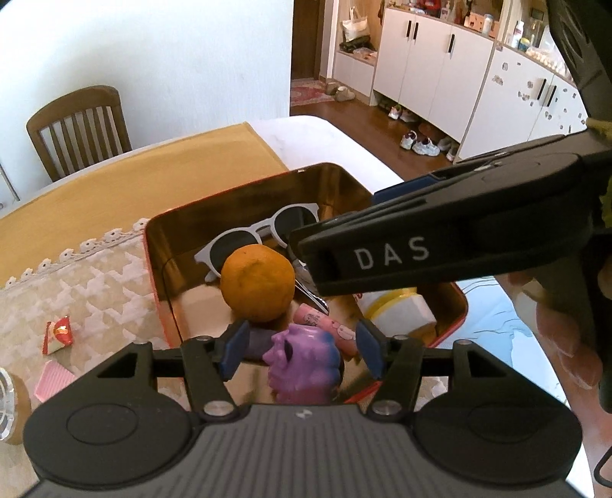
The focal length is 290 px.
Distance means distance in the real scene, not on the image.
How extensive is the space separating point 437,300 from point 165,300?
0.200 metres

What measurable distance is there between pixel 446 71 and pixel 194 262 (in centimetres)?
202.0

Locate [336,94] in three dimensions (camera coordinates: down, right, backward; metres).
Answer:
(-1.462, 0.303, -2.296)

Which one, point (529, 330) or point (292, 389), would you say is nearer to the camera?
point (292, 389)

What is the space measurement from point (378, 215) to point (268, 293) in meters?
0.116

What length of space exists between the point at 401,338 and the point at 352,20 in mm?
2992

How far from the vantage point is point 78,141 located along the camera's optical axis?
0.735m

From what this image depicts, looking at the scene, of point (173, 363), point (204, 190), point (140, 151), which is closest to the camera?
point (173, 363)

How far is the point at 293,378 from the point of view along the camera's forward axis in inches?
5.76

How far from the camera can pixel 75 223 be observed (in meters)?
0.272

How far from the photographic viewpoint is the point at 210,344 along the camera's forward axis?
0.328 feet

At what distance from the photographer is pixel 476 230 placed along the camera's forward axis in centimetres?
5.6

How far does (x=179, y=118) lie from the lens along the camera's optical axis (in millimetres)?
950

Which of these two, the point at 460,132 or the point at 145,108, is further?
the point at 460,132

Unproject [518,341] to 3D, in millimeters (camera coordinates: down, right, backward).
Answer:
(84, 215, -215)

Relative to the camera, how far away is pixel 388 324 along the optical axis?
175mm

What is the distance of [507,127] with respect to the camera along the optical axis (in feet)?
4.090

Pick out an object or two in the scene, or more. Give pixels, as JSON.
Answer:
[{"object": "pink tube", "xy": [329, 326]}, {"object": "red tin box", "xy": [153, 245]}]
